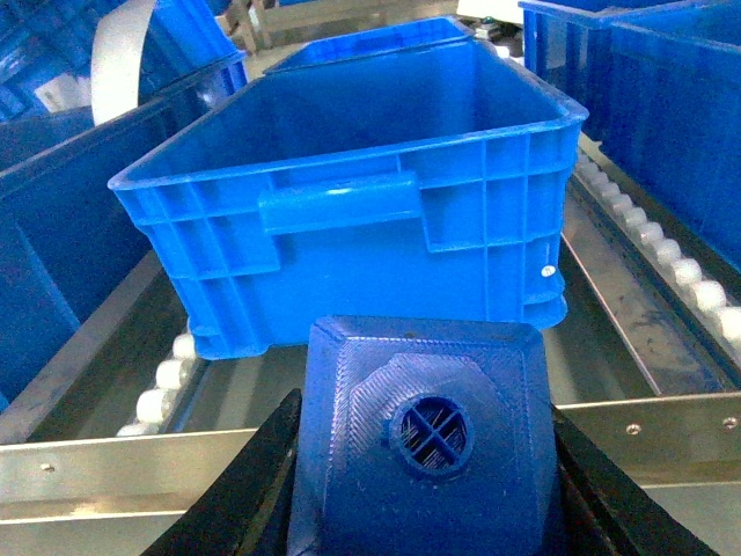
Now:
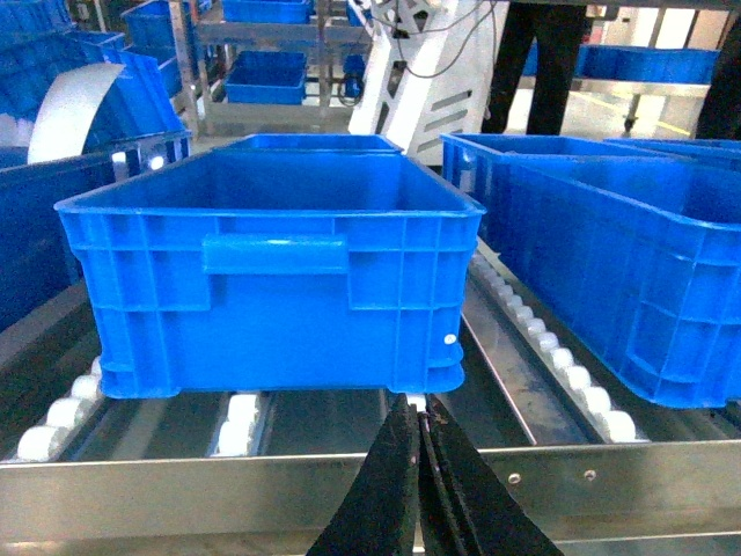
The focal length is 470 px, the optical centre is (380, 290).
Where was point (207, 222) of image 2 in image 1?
[260, 180]
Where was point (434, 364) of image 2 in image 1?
[531, 300]
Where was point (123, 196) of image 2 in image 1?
[176, 154]
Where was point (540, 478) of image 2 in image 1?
[666, 428]
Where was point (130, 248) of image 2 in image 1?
[189, 217]
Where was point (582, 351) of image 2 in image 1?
[713, 261]
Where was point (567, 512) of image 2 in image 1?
[700, 459]
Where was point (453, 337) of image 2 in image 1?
[552, 268]
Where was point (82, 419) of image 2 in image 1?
[187, 379]
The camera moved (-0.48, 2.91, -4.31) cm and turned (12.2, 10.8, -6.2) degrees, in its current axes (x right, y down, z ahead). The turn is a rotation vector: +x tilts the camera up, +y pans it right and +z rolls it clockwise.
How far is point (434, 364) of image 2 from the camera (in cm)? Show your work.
Match in image 1: (531, 300)
Lens distortion: small
Corrected for the turn = (531, 300) rotated by (-12.2, -10.8, 6.2) degrees = (433, 411)
Disparity in y = 411 − 364 = 47 px
Pixels from centre = 411 − 290 = 121 px
Depth = (focal length × move down − pixels from centre × move ahead) ÷ disparity = (470 × 2.91 − 121 × (-4.31)) ÷ 47 = (1367.7 − (-521.51)) ÷ 47 = 1889.21 ÷ 47 = 40.2 cm
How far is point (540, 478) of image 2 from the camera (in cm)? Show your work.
Match in image 1: (666, 428)
Lens distortion: small
Corrected for the turn = (666, 428) rotated by (-12.2, -10.8, 6.2) degrees = (555, 554)
Disparity in y = 554 − 478 = 76 px
Pixels from centre = 554 − 290 = 264 px
Depth = (focal length × move down − pixels from centre × move ahead) ÷ disparity = (470 × 2.91 − 264 × (-4.31)) ÷ 76 = (1367.7 − (-1137.84)) ÷ 76 = 2505.54 ÷ 76 = 33.0 cm
